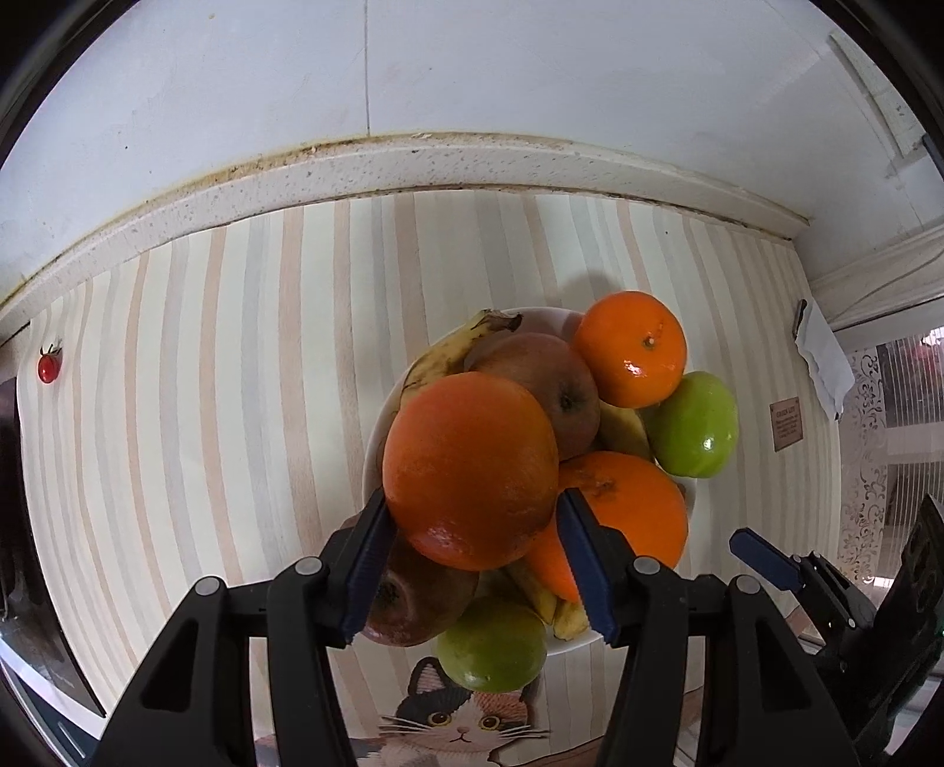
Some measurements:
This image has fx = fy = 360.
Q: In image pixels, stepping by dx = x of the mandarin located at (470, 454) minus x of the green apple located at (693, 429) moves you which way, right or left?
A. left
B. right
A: A. left
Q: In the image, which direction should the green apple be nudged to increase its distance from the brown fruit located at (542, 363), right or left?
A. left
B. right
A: B. right
